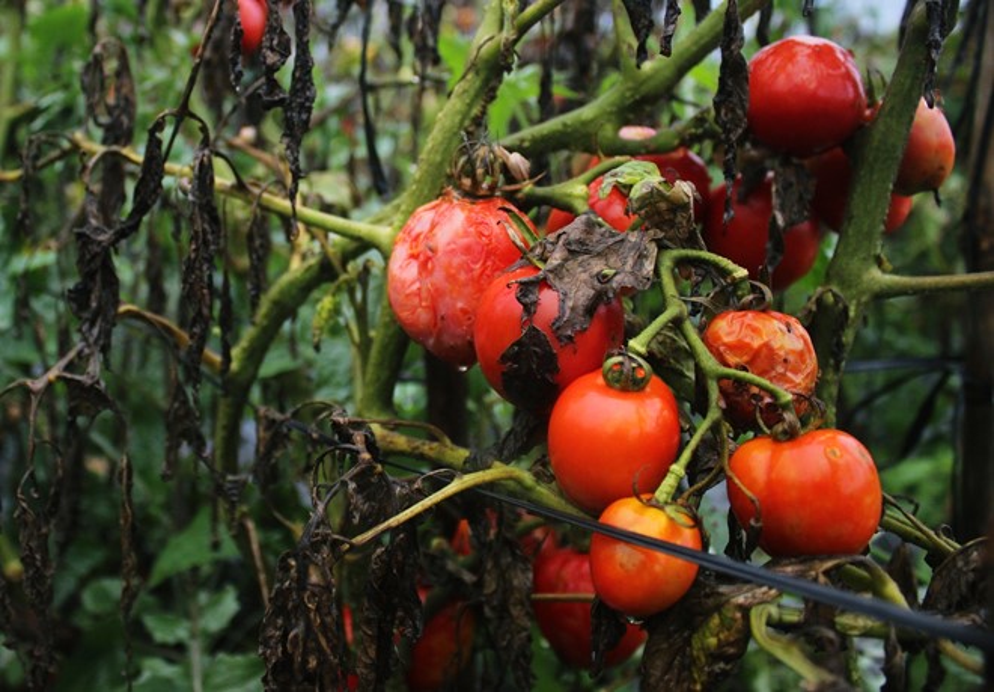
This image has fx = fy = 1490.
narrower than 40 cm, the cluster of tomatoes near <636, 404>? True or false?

true

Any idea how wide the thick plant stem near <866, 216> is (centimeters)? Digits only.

1.8

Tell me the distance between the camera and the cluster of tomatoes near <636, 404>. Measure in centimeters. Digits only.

57.2

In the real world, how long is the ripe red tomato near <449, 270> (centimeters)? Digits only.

6.9

